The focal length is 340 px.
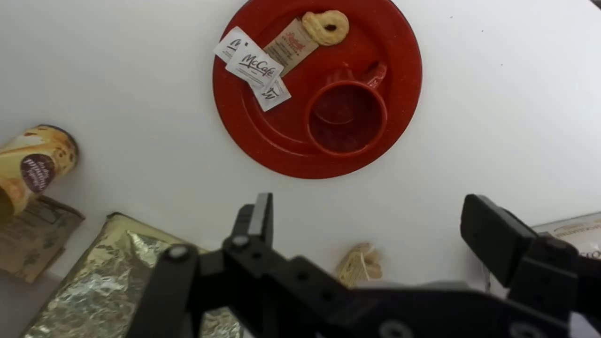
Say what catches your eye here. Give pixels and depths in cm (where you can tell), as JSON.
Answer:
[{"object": "ring biscuit", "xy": [327, 28]}, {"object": "cup", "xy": [346, 119], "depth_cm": 46.8}]

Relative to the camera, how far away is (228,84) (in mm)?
442

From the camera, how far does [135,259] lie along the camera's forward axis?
512mm

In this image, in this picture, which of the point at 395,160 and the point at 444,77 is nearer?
the point at 444,77

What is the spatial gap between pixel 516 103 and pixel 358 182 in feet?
0.760

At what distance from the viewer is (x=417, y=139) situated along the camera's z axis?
481 millimetres

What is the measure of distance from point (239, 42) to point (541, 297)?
1.298ft

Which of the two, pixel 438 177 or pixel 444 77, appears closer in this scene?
pixel 444 77

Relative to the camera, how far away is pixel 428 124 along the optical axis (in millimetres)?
470

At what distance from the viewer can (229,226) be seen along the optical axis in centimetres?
56.6

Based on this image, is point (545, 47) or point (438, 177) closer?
point (545, 47)

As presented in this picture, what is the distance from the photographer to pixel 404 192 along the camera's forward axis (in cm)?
52.3

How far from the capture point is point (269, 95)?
459 millimetres

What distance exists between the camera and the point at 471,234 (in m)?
0.154

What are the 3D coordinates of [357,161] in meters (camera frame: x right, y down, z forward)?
(0.080, -0.012, 0.495)

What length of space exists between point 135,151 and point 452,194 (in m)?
0.477

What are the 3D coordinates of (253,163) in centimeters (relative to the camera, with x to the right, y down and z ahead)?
(-7.0, -1.0, 50.8)

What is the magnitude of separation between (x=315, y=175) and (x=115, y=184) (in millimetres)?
310
